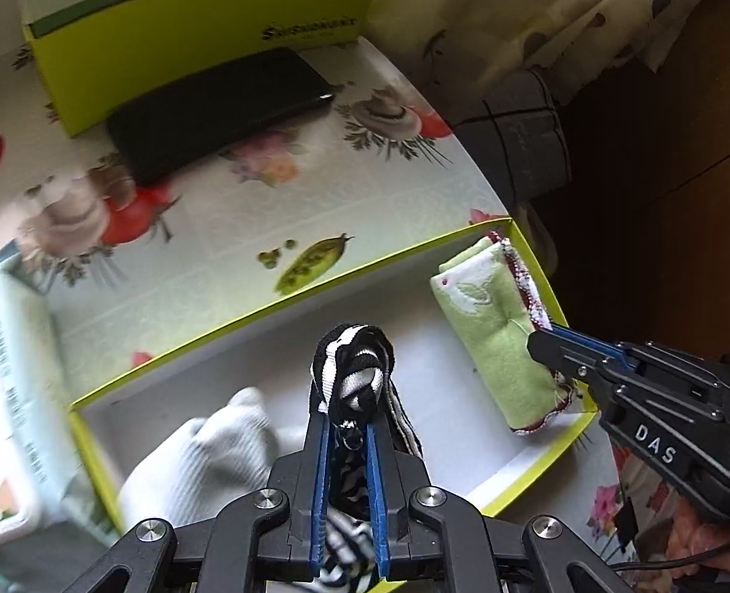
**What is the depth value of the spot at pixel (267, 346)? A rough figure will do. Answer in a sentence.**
It's about 8 in away.

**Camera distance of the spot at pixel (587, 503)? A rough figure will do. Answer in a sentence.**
It's about 9 in away.

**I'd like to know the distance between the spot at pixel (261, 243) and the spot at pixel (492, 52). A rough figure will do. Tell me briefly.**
approx 13 in

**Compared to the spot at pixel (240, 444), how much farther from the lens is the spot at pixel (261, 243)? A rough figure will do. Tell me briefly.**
About 3 in further away.

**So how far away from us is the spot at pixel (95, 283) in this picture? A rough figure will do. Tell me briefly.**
Close to 7 in.

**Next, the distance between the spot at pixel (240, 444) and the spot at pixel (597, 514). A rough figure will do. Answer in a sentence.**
It comes to 12 in.

